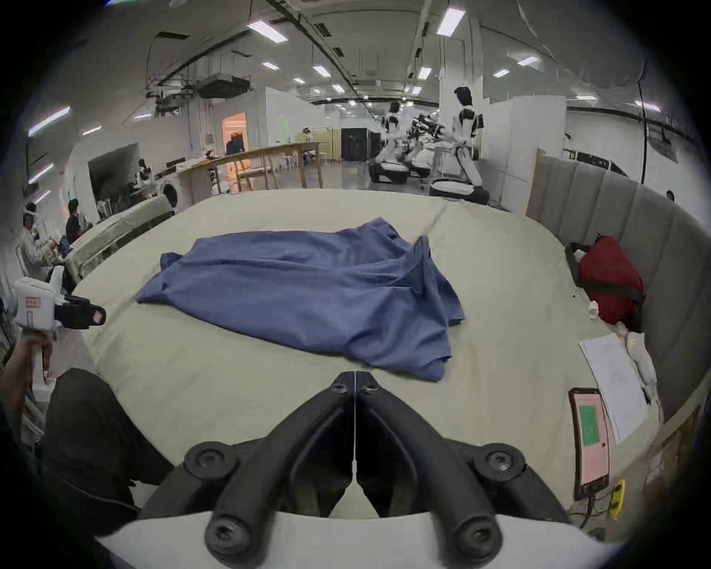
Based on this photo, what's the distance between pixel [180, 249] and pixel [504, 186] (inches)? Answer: Around 140in.
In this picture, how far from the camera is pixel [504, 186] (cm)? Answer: About 235cm.
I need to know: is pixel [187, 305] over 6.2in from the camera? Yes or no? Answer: yes
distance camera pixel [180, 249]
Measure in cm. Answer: Approximately 50cm.
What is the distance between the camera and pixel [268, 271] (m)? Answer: It's about 0.36m away.
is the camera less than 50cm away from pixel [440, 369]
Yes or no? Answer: yes
